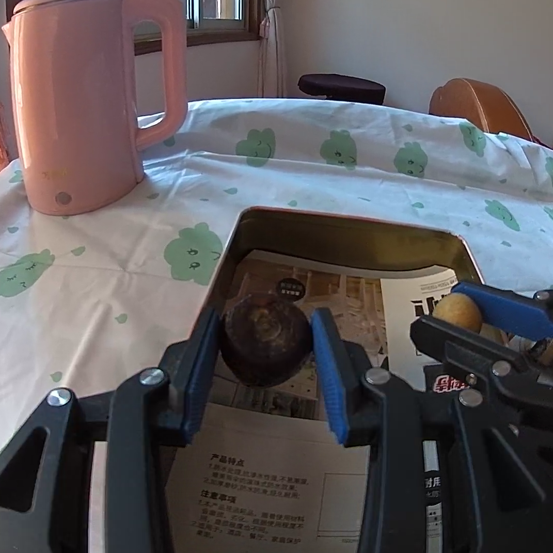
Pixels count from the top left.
If the arm adds an item to the right end of the row formed by the dark brown round fruit @ (264,341) and the pink electric kettle, which one does it go next to, the pink electric kettle or the dark brown round fruit @ (264,341)? The dark brown round fruit
In a copy of this image mirrored left-to-right, is the dark brown round fruit @ (264,341) to the left or right of the pink electric kettle? Left
Sliding a ruler held flat across the picture from its bottom edge upward, which of the pink electric kettle or the dark brown round fruit @ (264,341) does the ruler reach first? The dark brown round fruit
A list sorted from nearest to farthest from the camera puts the pink electric kettle before the dark brown round fruit @ (264,341). Is that order wrong or correct? Wrong
